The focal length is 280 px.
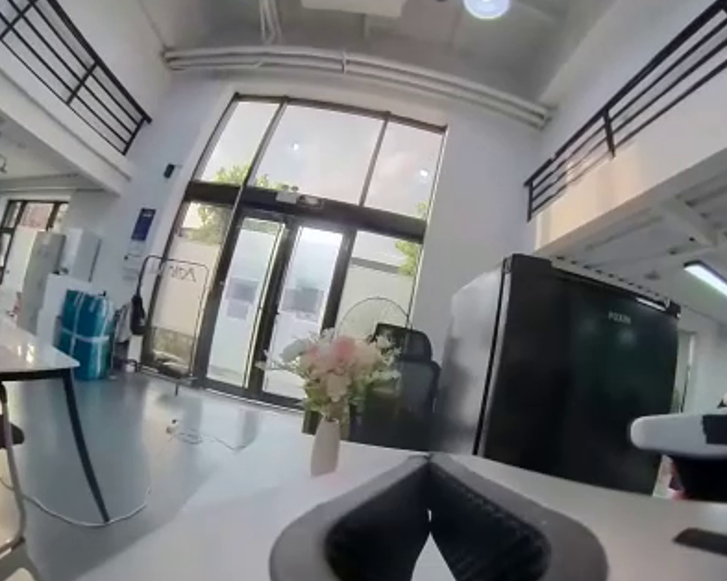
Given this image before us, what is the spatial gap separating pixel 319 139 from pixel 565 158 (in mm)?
3419

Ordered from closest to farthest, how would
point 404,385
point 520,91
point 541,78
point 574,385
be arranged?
point 574,385
point 404,385
point 541,78
point 520,91

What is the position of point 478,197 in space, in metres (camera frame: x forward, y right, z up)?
(3.549, 1.527, 1.324)

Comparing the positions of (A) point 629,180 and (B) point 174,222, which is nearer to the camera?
(A) point 629,180

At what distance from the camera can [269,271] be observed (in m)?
3.672

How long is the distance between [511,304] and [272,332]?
3501 millimetres

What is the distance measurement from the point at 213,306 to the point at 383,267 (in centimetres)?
229.9

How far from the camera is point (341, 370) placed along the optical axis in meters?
0.491

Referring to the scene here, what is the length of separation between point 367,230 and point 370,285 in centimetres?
75.4

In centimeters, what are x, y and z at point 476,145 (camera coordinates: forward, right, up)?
(371.8, 158.4, 221.3)

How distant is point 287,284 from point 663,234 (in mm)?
4362

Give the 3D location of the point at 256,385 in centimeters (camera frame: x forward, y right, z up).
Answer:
(345.7, -140.4, -118.4)

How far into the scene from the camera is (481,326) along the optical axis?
45.5 centimetres

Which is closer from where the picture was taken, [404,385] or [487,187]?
[404,385]

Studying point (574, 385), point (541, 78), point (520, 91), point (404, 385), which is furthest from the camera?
point (520, 91)

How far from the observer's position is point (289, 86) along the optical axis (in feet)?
13.089

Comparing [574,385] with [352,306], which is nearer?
[574,385]

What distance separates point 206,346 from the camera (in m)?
3.545

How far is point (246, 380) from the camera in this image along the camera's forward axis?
3.467m

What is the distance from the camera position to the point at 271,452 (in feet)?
1.992

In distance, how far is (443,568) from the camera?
0.880 ft

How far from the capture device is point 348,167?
156.82 inches

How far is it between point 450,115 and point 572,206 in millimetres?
2618
